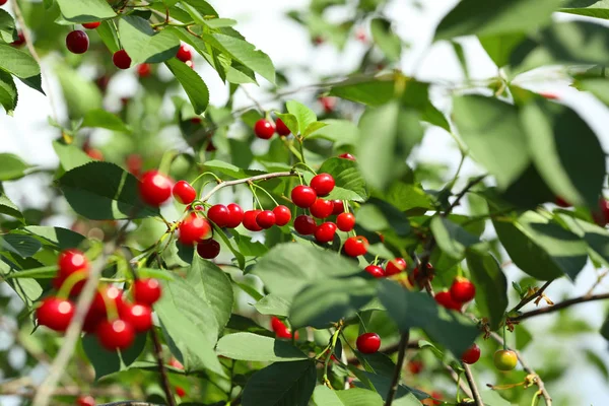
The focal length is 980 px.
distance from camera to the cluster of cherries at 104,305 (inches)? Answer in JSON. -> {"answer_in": 20.0}
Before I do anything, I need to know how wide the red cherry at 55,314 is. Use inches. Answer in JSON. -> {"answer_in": 0.8}
